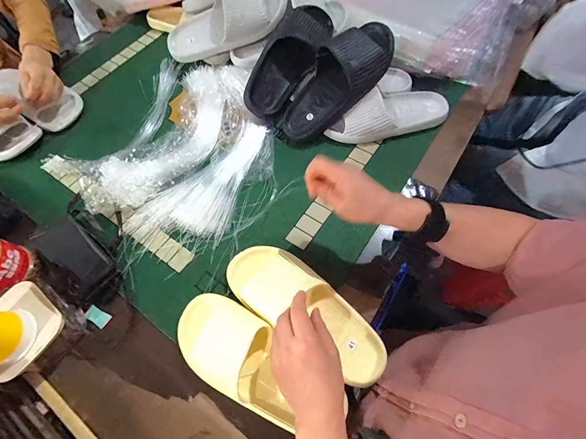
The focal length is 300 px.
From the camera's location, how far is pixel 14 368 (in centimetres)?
39.2

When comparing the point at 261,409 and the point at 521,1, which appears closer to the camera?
the point at 261,409

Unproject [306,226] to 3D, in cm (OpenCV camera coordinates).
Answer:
(2.5, 1.2, 53.6)

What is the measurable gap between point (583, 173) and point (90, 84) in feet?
3.563

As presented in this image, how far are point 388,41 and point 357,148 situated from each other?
205 mm

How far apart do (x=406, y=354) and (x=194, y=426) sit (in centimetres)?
32.2

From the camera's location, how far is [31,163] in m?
0.608

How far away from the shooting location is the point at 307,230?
0.533 m

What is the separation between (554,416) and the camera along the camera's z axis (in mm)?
219

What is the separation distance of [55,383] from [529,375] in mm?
589

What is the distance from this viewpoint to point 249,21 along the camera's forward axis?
63.0 cm

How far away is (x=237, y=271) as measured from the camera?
0.461 meters

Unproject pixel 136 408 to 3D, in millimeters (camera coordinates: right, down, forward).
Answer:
(-221, 266, 419)

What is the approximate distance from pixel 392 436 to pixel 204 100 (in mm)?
661

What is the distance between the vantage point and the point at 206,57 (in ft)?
2.340

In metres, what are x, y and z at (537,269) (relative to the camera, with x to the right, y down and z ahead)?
(0.287, 0.059, 0.352)

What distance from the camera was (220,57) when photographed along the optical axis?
2.323ft

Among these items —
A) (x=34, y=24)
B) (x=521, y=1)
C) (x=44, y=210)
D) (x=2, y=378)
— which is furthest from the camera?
(x=521, y=1)

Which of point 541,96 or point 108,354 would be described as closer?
point 108,354

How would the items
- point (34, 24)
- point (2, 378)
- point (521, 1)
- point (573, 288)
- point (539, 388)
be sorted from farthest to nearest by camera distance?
point (521, 1)
point (34, 24)
point (2, 378)
point (573, 288)
point (539, 388)

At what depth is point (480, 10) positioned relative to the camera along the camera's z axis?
0.691m

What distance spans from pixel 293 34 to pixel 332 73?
0.363 feet

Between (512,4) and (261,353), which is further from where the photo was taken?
(512,4)
